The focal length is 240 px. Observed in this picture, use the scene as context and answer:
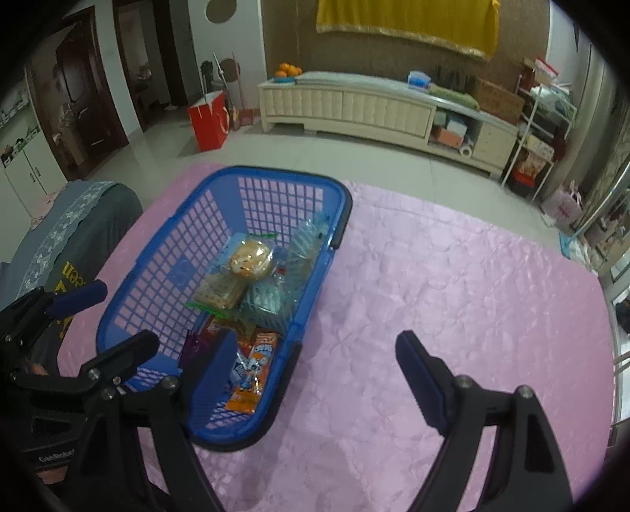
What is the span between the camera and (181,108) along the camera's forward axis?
231.6 cm

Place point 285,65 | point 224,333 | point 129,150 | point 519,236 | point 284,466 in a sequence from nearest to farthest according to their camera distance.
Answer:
point 224,333
point 284,466
point 519,236
point 285,65
point 129,150

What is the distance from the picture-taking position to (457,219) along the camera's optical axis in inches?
15.24

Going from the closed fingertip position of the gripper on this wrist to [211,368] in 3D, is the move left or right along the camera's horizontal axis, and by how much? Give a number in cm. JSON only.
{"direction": "left", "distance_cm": 4.1}

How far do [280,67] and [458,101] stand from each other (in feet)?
3.764

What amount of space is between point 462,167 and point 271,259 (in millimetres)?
1570

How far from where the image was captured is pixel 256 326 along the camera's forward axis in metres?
0.281

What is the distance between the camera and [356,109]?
1.241 m

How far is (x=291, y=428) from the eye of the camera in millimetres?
214

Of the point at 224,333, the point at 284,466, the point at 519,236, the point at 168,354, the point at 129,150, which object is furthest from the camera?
the point at 129,150

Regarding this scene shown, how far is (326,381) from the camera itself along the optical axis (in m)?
0.245

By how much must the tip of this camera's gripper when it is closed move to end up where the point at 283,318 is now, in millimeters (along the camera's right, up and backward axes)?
(-37, -18, -126)

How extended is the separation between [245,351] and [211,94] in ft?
6.016

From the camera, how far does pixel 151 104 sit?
2533mm

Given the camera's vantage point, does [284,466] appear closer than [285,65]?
Yes

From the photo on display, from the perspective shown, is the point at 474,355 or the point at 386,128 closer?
the point at 474,355

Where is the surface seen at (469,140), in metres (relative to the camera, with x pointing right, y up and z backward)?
(0.980, 0.817, -1.157)

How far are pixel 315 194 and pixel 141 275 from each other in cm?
20.6

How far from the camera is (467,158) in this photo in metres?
1.225

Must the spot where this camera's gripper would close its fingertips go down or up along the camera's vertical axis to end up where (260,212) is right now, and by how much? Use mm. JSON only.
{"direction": "up", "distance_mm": 109}

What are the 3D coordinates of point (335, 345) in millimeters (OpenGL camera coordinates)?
(22, -90, -270)

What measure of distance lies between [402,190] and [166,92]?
142.71 inches

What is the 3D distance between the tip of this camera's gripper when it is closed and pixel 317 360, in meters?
0.147

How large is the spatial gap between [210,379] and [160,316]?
0.665 ft

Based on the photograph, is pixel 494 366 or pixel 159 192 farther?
pixel 159 192

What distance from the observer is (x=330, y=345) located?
26.9 cm

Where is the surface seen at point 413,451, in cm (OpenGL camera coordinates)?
(10.7, -20.3, -19.2)
